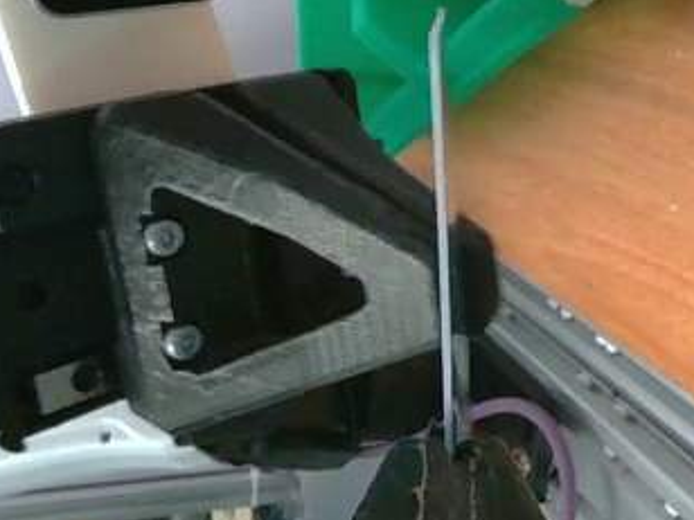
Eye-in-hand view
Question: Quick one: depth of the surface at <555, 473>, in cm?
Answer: Approx. 41.9 cm.

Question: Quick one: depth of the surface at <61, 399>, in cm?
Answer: Approx. 19.1 cm.

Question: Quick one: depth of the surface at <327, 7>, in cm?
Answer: Approx. 56.3 cm.

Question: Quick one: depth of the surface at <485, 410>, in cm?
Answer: Approx. 43.0 cm.

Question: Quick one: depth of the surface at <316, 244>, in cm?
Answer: Approx. 14.8 cm.

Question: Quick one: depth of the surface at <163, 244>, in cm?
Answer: Approx. 17.1 cm.

